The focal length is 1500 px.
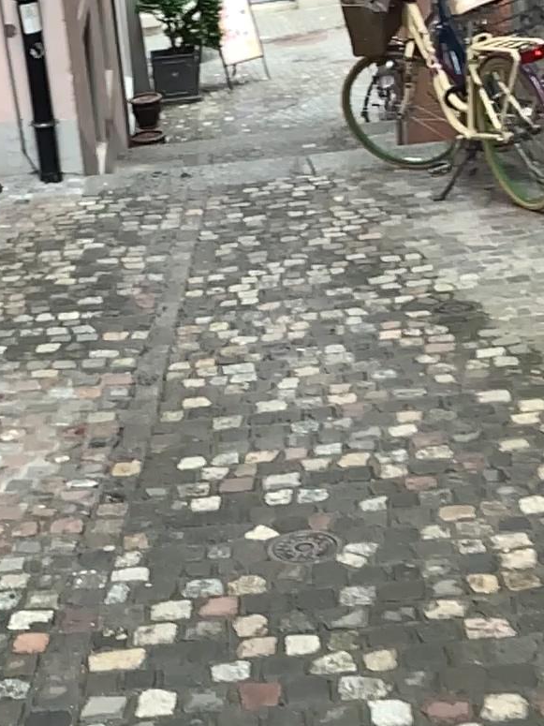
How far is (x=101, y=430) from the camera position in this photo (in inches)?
180

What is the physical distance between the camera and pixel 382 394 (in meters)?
4.63

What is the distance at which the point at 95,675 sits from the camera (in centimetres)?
317

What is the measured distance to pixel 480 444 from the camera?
13.8ft

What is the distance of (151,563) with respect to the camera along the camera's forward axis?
3.68 metres

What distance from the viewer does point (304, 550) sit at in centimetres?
367

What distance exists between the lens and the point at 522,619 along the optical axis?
3.24 metres
